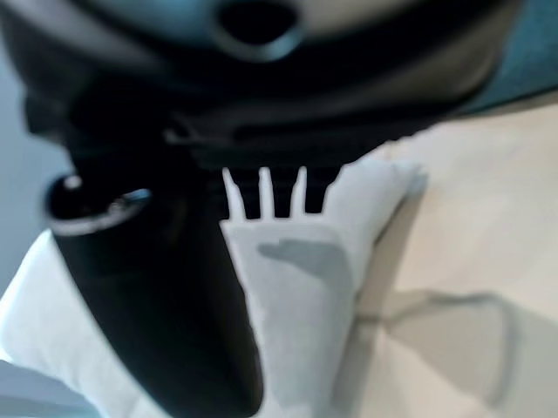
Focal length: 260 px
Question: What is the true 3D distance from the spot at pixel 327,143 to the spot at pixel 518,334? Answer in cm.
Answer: 24.3

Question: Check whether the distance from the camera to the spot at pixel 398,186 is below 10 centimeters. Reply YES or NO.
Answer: NO

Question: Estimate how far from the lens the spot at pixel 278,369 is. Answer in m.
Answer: 0.196

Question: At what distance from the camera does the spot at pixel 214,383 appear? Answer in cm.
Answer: 7.3

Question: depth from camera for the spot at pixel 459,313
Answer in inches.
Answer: 9.1

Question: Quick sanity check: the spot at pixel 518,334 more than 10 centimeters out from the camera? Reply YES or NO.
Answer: YES

